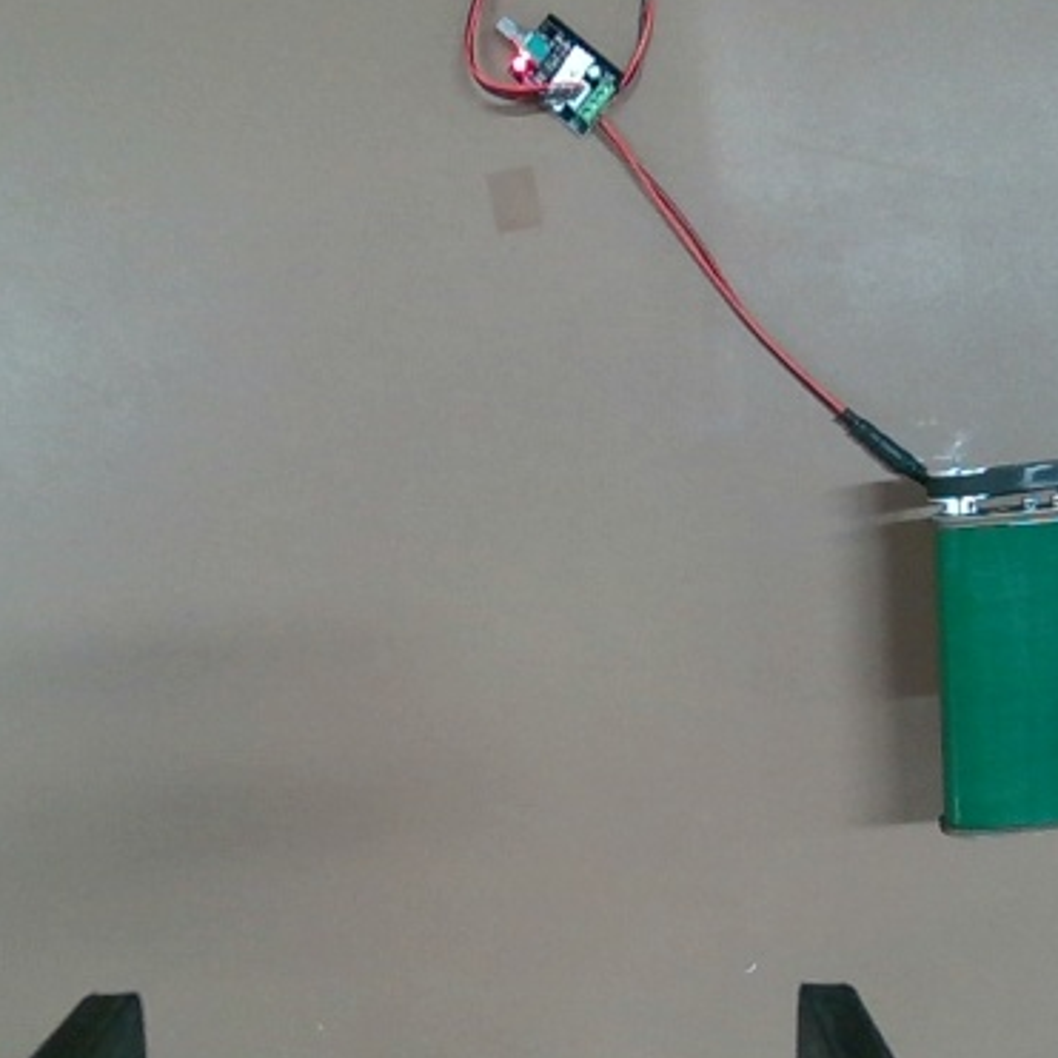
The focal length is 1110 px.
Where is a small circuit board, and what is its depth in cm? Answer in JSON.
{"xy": [554, 58], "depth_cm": 53.5}
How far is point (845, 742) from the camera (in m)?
0.601
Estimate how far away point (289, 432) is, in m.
0.575
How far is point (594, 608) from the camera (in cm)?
58.9
